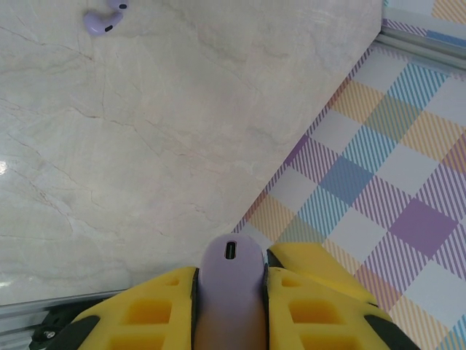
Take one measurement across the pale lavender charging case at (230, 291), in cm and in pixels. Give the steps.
Actual size ≈ 1.7 cm
Edges: (199, 291), (261, 291)
Apparent size = 261 − 199 = 62 px
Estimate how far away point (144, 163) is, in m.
0.35
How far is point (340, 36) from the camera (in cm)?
51.9
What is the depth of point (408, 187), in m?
0.60
